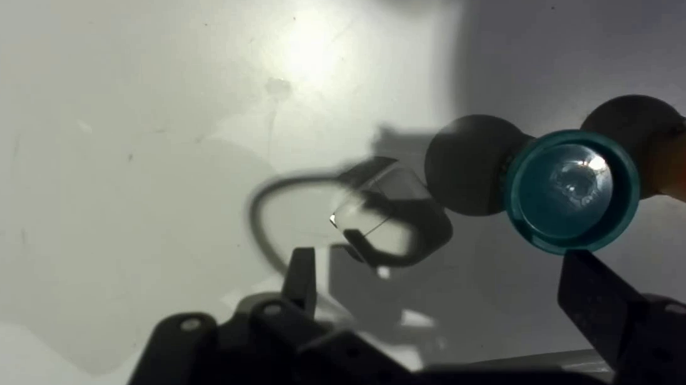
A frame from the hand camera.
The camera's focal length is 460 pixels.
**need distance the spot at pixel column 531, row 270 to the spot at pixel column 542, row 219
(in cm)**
6.6 centimetres.

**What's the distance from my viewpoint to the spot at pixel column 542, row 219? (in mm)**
186 millimetres.

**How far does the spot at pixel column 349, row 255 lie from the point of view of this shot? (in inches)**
9.8 inches.

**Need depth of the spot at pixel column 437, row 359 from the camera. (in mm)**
256 millimetres.

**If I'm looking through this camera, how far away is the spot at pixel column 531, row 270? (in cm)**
24.2 centimetres.

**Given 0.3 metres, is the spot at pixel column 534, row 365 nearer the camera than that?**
Yes.

